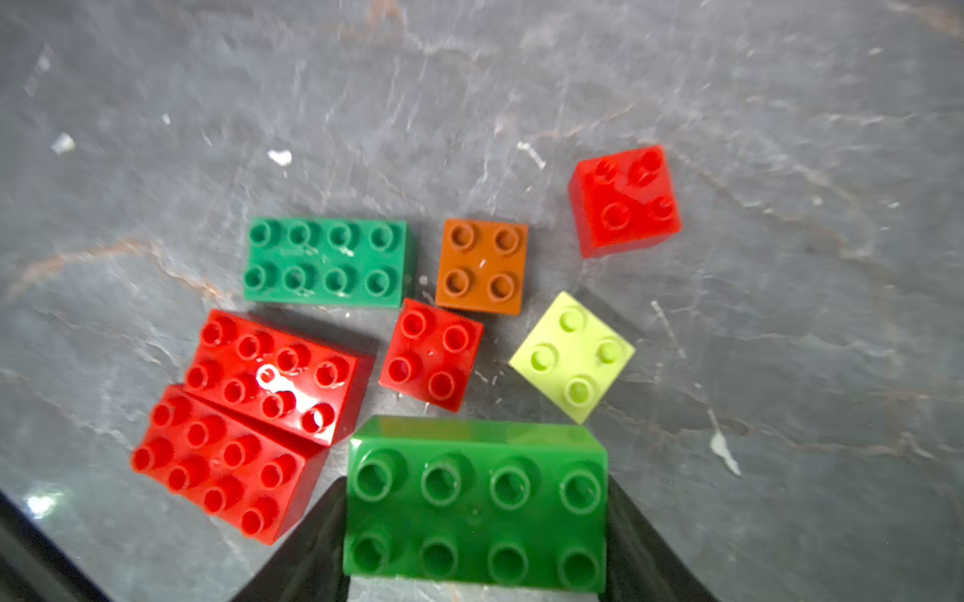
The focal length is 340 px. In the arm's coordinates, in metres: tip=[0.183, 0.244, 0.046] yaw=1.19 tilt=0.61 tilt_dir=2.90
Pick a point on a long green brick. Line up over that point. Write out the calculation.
Long green brick: pixel (475, 515)
Going straight down, the gripper lands at: (475, 493)
Error right in the image ~ 0.001 m
Error up in the image ~ 0.002 m
Image right, in the arm's axes = (cos(yaw), sin(yaw)) = (cos(1.19), sin(1.19)) = (0.372, 0.928)
Image up, in the arm's axes = (-sin(yaw), cos(yaw)) = (-0.928, 0.372)
Move = error right * image right + error up * image up = 0.001 * (0.372, 0.928) + 0.002 * (-0.928, 0.372) = (-0.001, 0.002) m
Target = tip + move = (0.183, 0.244) + (-0.001, 0.002) = (0.182, 0.246) m
Distance to move = sqrt((-0.001)**2 + 0.002**2) = 0.002 m
Lined up before moving (within 0.02 m)? 0.002 < 0.02, so yes
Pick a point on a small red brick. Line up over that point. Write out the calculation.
Small red brick: pixel (433, 354)
Going straight down, the gripper lands at: (475, 493)
Error right in the image ~ -0.018 m
Error up in the image ~ 0.036 m
Image right, in the arm's axes = (cos(yaw), sin(yaw)) = (cos(1.19), sin(1.19)) = (0.372, 0.928)
Image up, in the arm's axes = (-sin(yaw), cos(yaw)) = (-0.928, 0.372)
Move = error right * image right + error up * image up = -0.018 * (0.372, 0.928) + 0.036 * (-0.928, 0.372) = (-0.040, -0.003) m
Target = tip + move = (0.183, 0.244) + (-0.040, -0.003) = (0.143, 0.241) m
Distance to move = sqrt((-0.040)**2 + (-0.003)**2) = 0.040 m
Lined up before moving (within 0.02 m)? 0.040 >= 0.02, so no
